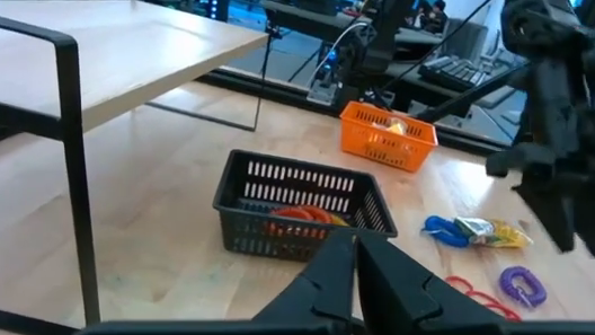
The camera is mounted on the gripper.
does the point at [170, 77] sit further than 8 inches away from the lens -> yes
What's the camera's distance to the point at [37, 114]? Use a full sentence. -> The distance between the lens and the point at [37, 114] is 6.5 inches.
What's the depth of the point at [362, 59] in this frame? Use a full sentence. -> The z-distance from the camera to the point at [362, 59] is 26.6 inches.
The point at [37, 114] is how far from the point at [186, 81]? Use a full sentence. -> The estimated distance from the point at [37, 114] to the point at [186, 81] is 5.2 inches.
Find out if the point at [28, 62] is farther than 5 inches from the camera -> yes
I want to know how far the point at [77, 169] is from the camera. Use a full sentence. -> Measured from the camera, the point at [77, 169] is 7.0 inches away.
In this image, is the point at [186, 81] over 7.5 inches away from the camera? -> yes
